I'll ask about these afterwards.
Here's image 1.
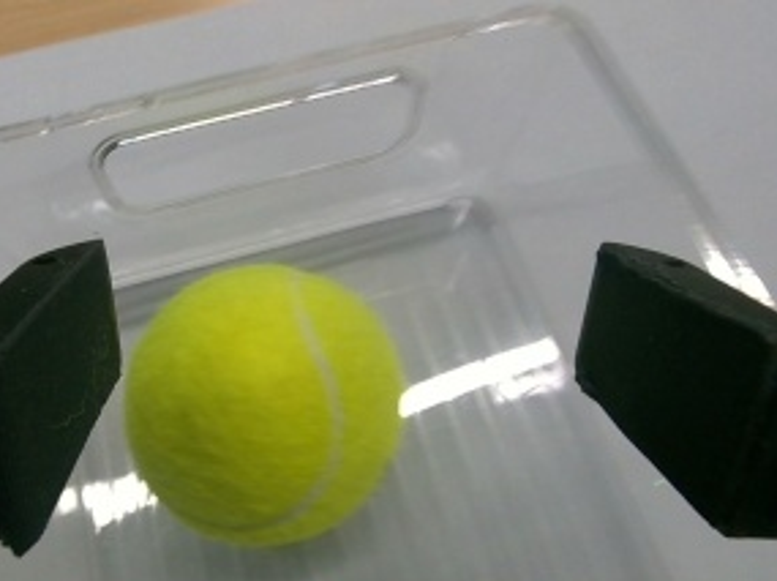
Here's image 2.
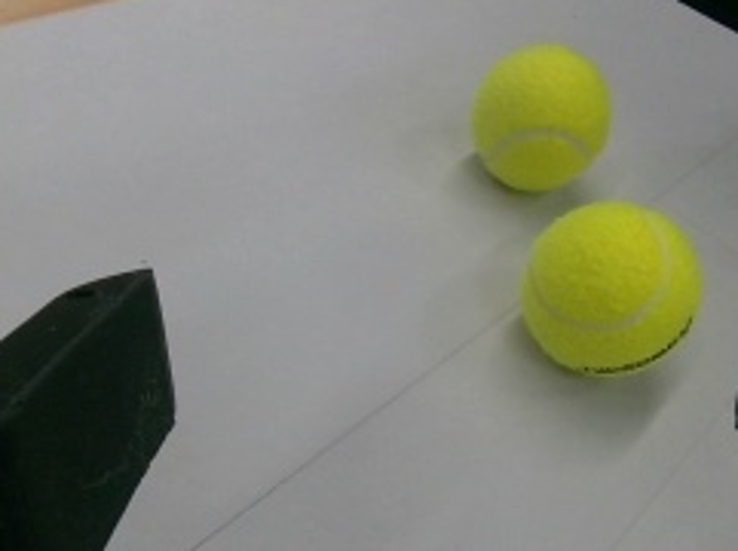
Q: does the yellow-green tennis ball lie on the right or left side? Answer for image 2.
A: Right
